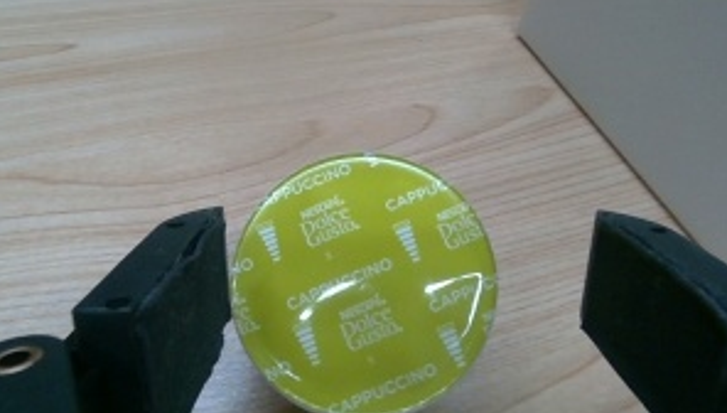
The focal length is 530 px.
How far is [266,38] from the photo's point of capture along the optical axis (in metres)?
0.204

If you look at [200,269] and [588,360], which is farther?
[588,360]

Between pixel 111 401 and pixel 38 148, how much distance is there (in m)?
0.121

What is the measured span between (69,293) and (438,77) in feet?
0.470

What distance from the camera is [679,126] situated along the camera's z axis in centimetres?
16.3

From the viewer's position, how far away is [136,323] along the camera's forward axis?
0.206ft

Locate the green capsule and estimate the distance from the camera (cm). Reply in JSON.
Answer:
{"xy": [362, 286], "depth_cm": 10.2}

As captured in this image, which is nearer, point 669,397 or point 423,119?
point 669,397

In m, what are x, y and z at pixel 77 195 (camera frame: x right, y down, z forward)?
(-0.081, -0.003, 0.149)

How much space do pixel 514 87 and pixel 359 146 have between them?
7.1 cm

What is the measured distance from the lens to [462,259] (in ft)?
0.344

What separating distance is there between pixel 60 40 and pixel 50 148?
0.054 metres

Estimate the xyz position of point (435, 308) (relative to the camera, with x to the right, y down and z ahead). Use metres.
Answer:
(0.014, 0.020, 0.102)

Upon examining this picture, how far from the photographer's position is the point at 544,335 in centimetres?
14.1

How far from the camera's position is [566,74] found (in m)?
0.204

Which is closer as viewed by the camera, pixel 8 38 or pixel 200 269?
pixel 200 269

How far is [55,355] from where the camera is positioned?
6.1 cm

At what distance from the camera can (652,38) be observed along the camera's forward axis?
166 mm
